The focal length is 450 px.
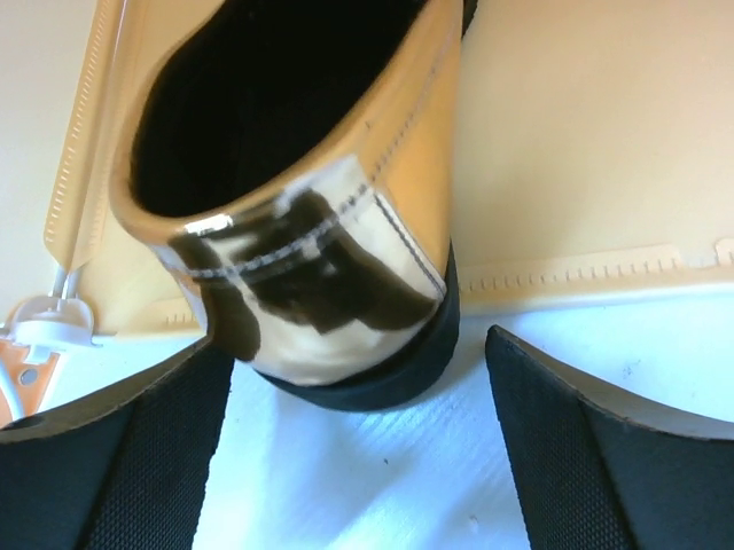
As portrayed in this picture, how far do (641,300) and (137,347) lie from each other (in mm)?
197

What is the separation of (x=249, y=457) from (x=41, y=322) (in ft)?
0.355

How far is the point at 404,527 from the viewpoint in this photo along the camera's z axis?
0.468 ft

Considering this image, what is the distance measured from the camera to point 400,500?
0.145 meters

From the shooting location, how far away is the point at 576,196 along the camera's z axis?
0.531 feet

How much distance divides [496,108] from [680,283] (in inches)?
3.70

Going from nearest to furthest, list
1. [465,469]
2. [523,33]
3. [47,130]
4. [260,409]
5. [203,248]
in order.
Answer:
1. [203,248]
2. [465,469]
3. [260,409]
4. [523,33]
5. [47,130]

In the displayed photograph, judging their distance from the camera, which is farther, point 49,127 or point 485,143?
point 49,127

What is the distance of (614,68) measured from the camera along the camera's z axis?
0.172 metres

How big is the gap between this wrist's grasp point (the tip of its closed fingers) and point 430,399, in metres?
0.033

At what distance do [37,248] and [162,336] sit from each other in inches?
3.80

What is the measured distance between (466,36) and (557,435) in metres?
0.173

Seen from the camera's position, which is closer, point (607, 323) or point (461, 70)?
point (607, 323)

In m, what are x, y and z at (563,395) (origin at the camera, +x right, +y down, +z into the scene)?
(0.041, 0.024, 0.091)

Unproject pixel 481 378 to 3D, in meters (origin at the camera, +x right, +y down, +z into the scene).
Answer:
(0.039, 0.035, 0.151)

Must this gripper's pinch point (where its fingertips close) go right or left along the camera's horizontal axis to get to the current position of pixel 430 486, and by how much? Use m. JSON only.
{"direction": "right", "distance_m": 0.023}

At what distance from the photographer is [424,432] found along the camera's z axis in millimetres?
150

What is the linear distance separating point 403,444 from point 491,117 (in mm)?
130

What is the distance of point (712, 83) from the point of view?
16.1 cm

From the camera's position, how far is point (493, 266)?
16.3 centimetres

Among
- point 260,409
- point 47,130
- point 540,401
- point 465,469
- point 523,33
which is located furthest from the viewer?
point 47,130

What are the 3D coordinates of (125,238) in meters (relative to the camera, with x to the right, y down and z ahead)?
(-0.116, -0.018, 0.216)

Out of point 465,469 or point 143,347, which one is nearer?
point 465,469

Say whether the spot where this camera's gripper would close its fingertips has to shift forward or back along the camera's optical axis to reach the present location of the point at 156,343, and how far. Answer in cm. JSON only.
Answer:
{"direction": "forward", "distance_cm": 4.3}

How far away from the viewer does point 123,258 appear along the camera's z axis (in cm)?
21.2

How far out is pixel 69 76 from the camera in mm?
263

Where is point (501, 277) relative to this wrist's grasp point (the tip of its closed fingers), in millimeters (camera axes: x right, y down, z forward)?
(51, -20, 12)
